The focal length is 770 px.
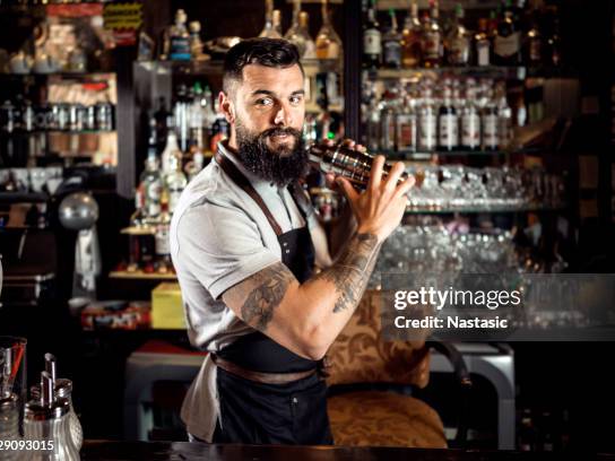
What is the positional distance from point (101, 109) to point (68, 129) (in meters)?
0.23

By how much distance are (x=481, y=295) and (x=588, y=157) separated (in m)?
2.05

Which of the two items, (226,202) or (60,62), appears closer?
(226,202)

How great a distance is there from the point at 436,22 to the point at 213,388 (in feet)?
7.50

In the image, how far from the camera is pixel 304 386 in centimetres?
186

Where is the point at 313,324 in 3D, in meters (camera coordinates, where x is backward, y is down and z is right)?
(-1.53, 0.19, 0.01)

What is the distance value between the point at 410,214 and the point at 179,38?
135 centimetres

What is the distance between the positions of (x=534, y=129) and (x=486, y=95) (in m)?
0.27

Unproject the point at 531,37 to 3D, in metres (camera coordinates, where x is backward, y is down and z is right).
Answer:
(-3.47, -0.87, 1.02)

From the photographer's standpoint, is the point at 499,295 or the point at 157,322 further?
the point at 157,322

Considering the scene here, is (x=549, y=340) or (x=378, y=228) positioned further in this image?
(x=549, y=340)

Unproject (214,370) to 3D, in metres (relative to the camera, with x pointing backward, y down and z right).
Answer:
(-1.85, 0.34, -0.22)

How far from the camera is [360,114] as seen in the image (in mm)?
3382

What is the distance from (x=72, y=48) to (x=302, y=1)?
1.17 m

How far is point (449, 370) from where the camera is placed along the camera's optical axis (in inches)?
123

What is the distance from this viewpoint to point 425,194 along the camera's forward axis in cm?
353

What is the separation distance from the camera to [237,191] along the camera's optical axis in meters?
1.76

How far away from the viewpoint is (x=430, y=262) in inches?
137

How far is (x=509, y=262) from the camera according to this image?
352 cm

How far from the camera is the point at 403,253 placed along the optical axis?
3506mm

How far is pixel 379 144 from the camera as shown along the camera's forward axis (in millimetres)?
3552
